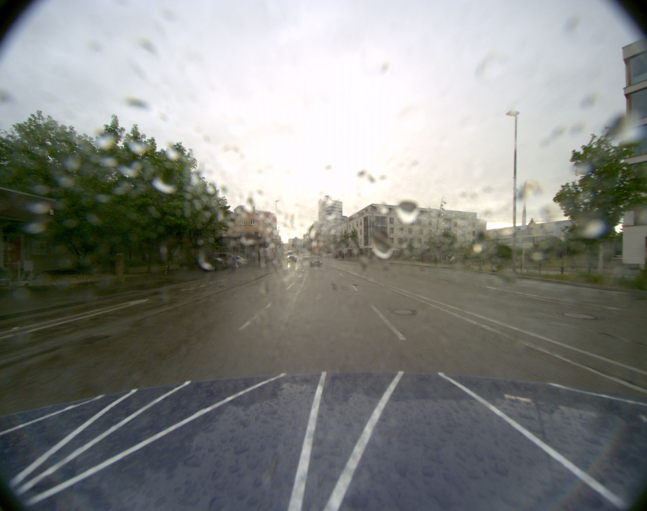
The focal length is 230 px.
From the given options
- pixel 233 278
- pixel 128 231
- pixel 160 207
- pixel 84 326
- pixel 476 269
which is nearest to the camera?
pixel 84 326

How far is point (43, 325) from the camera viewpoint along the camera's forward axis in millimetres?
5942

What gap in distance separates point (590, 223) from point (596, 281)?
2514mm

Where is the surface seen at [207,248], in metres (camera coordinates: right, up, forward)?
(-15.72, 1.29, 30.32)

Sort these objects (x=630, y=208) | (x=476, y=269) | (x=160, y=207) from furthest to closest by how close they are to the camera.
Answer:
(x=160, y=207) > (x=476, y=269) > (x=630, y=208)

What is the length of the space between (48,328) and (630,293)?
17700mm

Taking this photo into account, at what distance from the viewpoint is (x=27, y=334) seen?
5.19 meters

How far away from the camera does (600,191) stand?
936 cm

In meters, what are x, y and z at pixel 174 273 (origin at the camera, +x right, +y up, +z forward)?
(-13.16, -1.38, 19.88)

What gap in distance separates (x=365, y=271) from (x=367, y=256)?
160 ft

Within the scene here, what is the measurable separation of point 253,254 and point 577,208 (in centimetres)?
3882

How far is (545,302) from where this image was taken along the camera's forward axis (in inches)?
283

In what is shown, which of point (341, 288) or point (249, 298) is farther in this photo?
point (341, 288)

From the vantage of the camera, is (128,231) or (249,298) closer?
(249,298)

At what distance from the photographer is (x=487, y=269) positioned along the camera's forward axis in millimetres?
17212

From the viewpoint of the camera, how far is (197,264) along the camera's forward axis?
2252cm

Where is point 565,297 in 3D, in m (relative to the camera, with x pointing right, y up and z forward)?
(8.40, -1.37, 7.92)

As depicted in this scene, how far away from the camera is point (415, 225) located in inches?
2845

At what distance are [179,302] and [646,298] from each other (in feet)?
53.0

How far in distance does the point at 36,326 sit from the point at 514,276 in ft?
68.0

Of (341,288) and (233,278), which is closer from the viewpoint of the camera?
(341,288)

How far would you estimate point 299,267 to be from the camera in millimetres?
29003

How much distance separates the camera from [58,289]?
9.96 m
